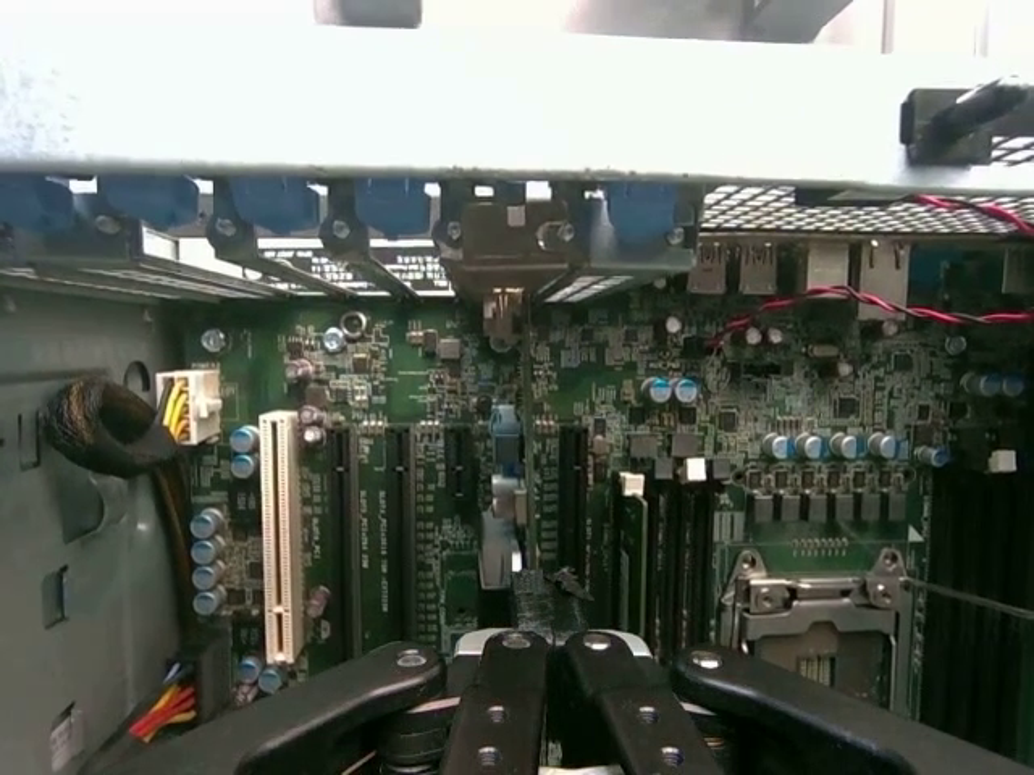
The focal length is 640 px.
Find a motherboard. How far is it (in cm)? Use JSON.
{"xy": [708, 448], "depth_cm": 23.3}
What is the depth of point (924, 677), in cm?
24.5
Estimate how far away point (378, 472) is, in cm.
22.6
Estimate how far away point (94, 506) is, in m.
0.180
